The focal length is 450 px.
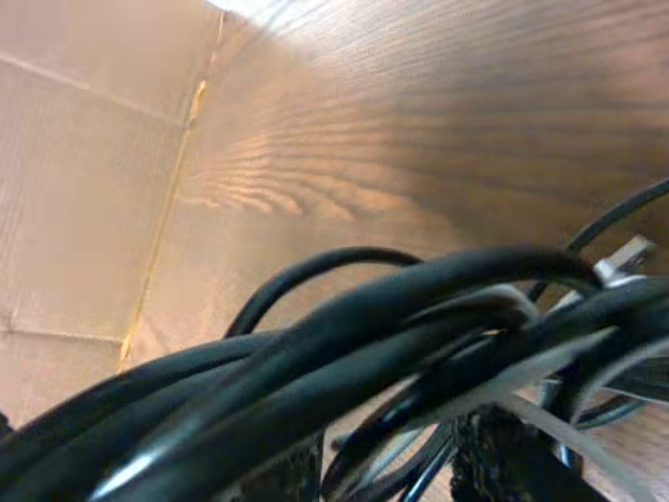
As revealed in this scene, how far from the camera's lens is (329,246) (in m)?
0.30

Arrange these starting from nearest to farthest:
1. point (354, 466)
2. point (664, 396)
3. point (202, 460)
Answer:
point (202, 460), point (354, 466), point (664, 396)

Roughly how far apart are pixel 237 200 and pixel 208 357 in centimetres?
41.8

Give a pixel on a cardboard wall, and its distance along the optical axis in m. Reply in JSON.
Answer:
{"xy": [46, 209], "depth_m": 0.697}

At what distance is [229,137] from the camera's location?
22.79 inches

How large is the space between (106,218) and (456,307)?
76.0 cm

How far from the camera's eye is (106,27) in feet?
2.28

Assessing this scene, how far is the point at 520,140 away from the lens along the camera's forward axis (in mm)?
187

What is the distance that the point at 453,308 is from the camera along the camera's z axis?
7.3 centimetres

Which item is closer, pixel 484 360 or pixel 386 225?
pixel 484 360

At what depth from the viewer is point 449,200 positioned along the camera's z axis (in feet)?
0.71

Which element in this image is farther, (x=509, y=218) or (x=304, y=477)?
(x=509, y=218)

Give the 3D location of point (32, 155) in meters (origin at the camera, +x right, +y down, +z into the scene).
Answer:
(-0.427, -0.136, 0.679)

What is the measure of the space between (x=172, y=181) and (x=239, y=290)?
0.42 meters

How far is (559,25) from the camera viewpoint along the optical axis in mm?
183

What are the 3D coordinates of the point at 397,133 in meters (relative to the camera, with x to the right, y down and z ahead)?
(0.038, -0.070, 0.267)

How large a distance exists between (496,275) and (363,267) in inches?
7.52

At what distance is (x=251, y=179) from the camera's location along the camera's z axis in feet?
1.54
